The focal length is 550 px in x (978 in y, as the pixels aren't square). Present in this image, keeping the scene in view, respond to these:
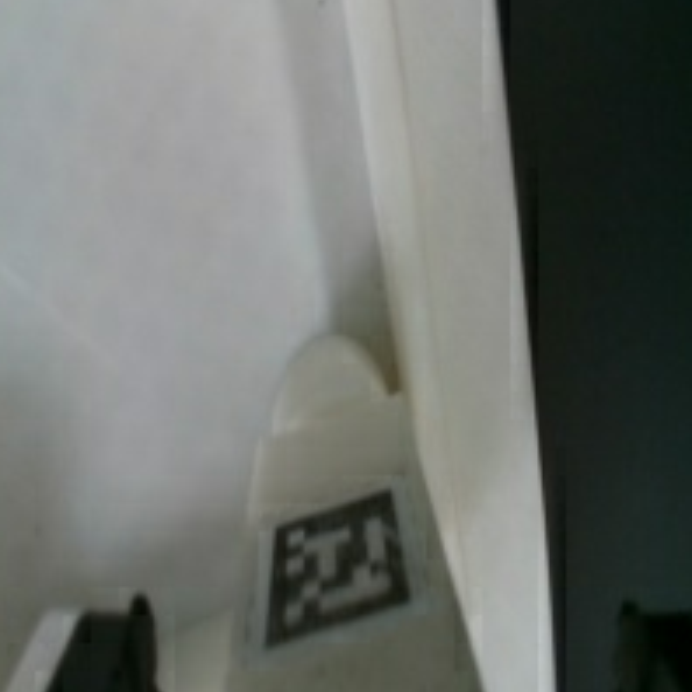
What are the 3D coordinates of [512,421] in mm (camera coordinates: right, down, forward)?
(37, 9, 123)

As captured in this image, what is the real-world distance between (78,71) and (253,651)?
0.092 meters

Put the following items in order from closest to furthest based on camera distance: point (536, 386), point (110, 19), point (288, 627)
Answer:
point (288, 627) < point (110, 19) < point (536, 386)

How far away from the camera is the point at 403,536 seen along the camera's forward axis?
8.5 centimetres

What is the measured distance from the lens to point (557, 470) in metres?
0.159

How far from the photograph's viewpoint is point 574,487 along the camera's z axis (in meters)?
0.160

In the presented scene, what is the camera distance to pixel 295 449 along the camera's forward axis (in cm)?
10.8

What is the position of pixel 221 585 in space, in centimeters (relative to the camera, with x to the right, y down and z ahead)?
(-3.3, 3.6, 14.8)

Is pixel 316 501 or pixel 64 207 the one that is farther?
pixel 64 207

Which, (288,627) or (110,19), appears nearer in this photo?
(288,627)

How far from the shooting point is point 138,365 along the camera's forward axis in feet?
0.452

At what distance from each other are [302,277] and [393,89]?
4.0cm

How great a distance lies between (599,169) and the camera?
0.147 meters

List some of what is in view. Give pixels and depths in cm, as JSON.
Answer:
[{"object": "leg", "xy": [337, 532], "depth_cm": 8.8}]

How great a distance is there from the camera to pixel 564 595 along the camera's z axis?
16.5 cm

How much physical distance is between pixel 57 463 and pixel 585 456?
142mm

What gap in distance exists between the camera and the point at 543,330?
152 millimetres

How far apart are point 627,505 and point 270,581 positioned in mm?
123
